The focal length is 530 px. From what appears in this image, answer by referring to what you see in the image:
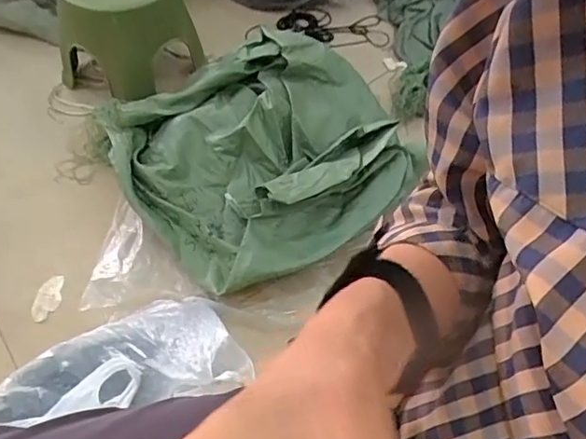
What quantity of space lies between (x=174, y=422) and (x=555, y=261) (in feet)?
0.856

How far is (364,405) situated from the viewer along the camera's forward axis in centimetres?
15.9

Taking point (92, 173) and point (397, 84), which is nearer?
point (92, 173)

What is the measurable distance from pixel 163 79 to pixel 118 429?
1.165 m

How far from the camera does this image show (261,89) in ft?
3.337

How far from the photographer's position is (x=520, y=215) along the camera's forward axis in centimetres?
20.5

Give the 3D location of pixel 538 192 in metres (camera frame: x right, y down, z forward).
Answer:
(0.092, -0.010, 0.202)

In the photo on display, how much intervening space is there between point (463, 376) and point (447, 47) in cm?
17.1

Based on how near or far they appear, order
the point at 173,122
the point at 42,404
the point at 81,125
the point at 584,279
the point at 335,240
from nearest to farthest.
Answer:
1. the point at 584,279
2. the point at 42,404
3. the point at 335,240
4. the point at 173,122
5. the point at 81,125

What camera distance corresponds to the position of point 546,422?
0.221 m

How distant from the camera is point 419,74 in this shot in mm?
1205

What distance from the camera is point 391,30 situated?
138.0 centimetres

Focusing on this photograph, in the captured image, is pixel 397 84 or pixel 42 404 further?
pixel 397 84

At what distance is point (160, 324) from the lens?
69.9 centimetres

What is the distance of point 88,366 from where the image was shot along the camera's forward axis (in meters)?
0.719

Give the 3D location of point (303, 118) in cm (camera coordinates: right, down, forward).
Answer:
(2.0, -19.1, 101.2)

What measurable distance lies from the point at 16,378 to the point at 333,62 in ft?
2.585

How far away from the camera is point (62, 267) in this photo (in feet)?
2.929

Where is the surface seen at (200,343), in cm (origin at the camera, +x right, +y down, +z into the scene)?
(-11.0, 14.7, 62.5)

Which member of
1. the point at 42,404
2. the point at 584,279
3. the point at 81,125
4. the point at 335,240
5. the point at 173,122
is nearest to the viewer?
the point at 584,279

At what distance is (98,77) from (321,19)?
601 mm

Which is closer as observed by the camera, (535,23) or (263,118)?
(535,23)

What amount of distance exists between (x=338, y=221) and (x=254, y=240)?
0.161 m
